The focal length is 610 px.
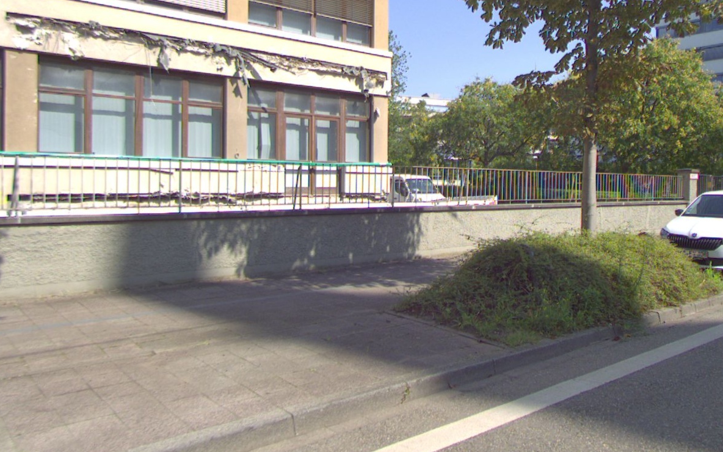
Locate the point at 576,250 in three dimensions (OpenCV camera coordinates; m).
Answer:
(2.56, 0.28, 7.14)

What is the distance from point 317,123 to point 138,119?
625 centimetres

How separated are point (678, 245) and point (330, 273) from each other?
5360mm

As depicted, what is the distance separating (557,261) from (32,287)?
20.5 feet

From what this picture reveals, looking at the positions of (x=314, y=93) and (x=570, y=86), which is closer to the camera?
(x=570, y=86)

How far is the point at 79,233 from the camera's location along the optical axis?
7.80 m

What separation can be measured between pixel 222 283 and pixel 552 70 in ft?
17.1

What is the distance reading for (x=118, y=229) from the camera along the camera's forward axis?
808 cm

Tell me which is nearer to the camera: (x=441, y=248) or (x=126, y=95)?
(x=441, y=248)

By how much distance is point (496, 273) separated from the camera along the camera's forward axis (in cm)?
725

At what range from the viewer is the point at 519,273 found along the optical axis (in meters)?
7.01

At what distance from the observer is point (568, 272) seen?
6.83 metres

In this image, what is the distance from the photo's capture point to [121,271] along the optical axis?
816cm

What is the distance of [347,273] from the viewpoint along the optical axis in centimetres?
950

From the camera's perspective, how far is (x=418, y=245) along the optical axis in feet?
37.5

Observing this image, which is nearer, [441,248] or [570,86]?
[570,86]

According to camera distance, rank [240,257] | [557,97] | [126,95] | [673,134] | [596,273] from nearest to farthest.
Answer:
[596,273], [557,97], [240,257], [126,95], [673,134]

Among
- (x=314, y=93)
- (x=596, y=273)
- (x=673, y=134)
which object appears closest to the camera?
(x=596, y=273)

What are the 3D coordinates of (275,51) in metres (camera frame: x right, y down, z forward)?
(-2.79, -5.47, 19.46)

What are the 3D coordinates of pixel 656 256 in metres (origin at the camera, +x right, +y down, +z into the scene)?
(3.88, 0.39, 7.86)

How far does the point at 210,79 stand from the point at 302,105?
11.6 ft

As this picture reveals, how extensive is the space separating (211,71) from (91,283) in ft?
37.9

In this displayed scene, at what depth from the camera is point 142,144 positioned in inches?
686
